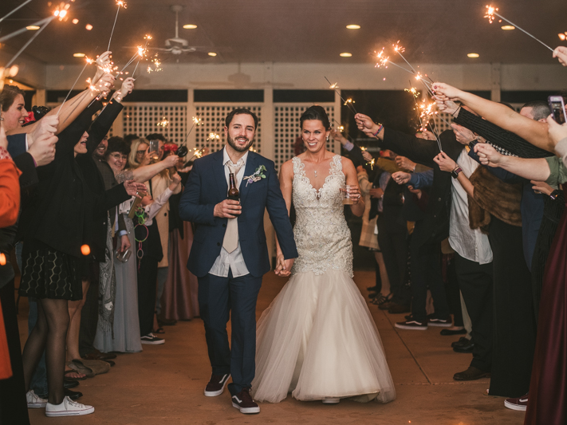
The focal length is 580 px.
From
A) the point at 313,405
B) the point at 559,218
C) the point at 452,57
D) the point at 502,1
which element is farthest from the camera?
the point at 452,57

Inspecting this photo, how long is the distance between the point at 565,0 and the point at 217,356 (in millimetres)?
5360

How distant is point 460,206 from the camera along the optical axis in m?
4.26

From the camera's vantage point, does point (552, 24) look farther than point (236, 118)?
Yes

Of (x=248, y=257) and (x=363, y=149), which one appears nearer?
(x=248, y=257)

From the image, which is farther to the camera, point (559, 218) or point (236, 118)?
point (236, 118)

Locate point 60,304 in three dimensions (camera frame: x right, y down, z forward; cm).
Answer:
(-118, 49, 309)

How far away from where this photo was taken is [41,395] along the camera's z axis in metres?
3.49

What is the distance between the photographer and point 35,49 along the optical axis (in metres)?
9.01

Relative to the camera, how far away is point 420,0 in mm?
6397

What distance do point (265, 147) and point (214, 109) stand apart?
3.72 feet

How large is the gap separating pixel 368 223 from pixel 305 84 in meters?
3.96

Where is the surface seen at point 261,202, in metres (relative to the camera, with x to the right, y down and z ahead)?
(-0.13, -0.06, 3.56)

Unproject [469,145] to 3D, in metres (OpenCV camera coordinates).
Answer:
(1.04, -0.37, 3.26)

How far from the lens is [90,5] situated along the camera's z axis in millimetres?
6420

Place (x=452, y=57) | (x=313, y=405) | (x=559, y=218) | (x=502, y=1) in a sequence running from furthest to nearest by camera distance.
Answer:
1. (x=452, y=57)
2. (x=502, y=1)
3. (x=313, y=405)
4. (x=559, y=218)

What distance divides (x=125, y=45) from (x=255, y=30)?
1.98 metres

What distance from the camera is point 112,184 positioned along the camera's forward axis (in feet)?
14.6

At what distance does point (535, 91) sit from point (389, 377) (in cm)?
829

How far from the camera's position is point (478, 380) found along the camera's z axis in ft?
12.7

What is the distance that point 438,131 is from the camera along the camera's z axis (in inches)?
400

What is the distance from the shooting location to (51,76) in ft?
33.7

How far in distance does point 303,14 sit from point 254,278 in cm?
459
